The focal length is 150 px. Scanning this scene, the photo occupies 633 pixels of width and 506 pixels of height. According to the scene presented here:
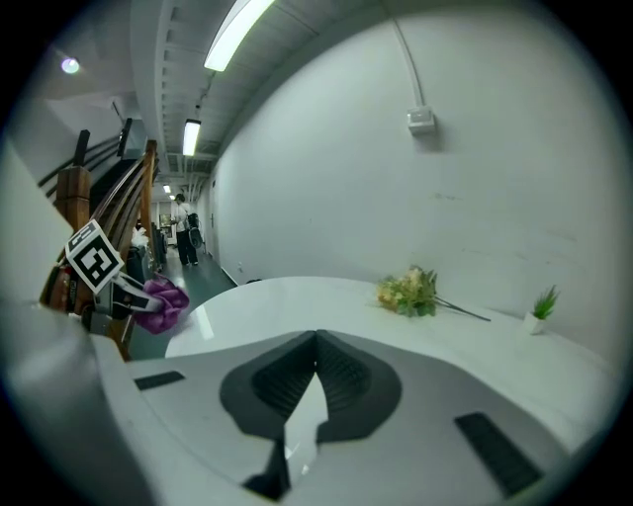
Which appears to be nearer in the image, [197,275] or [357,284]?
[357,284]

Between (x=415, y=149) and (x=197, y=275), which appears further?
(x=197, y=275)

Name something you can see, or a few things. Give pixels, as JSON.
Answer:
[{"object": "cloth", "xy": [170, 312]}]

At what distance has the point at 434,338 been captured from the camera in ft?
0.761

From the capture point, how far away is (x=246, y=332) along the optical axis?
254 millimetres

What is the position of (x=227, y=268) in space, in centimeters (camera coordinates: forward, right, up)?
(213.9, -141.3, -20.8)

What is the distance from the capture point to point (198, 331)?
0.757ft

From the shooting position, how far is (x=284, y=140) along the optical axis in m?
0.846

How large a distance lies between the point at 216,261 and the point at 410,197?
362.4cm

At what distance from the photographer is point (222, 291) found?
6.011ft

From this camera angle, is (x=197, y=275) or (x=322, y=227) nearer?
(x=322, y=227)

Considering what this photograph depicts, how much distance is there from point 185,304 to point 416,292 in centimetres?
52.7

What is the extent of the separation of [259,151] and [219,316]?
1347mm

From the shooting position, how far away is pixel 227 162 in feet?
5.896

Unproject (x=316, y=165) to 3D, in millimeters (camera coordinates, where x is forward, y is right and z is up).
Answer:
(684, -5, 450)

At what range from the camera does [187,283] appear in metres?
1.943

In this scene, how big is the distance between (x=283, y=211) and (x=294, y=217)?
0.404 feet

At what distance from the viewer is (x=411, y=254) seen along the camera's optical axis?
0.452m
